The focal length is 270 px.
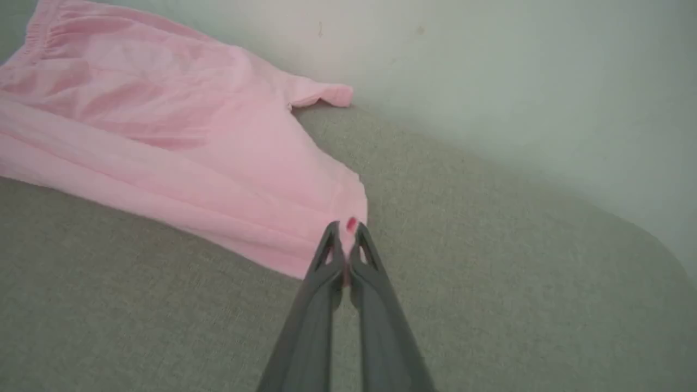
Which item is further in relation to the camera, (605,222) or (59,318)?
(605,222)

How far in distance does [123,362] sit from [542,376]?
284 millimetres

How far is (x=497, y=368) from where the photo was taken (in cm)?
19.3

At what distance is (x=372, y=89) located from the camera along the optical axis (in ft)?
1.306

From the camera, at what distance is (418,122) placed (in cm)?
42.1

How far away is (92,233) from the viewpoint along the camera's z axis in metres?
0.175

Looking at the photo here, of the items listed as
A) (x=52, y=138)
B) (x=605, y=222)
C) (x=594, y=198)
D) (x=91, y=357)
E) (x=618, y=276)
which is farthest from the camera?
(x=594, y=198)

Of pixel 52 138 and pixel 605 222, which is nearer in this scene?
pixel 52 138

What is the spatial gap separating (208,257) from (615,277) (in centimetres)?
39.0

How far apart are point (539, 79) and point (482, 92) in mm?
63

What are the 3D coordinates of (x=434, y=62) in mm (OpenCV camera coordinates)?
(111, -167, 335)

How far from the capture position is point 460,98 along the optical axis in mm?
366

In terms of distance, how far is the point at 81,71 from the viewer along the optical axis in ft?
0.726

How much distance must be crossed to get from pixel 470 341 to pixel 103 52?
40.6cm

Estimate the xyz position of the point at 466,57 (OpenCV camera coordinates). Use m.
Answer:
(0.145, -0.165, 0.317)

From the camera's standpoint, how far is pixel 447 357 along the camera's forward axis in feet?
0.617

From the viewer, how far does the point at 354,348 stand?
0.176m

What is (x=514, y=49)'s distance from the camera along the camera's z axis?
0.959ft

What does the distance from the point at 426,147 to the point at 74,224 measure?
1.018ft

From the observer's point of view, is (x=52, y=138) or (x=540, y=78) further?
(x=540, y=78)

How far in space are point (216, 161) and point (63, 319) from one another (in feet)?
0.431

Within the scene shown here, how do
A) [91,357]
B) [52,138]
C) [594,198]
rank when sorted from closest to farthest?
1. [91,357]
2. [52,138]
3. [594,198]

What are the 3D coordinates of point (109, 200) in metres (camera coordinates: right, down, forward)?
(-0.161, 0.003, 0.178)
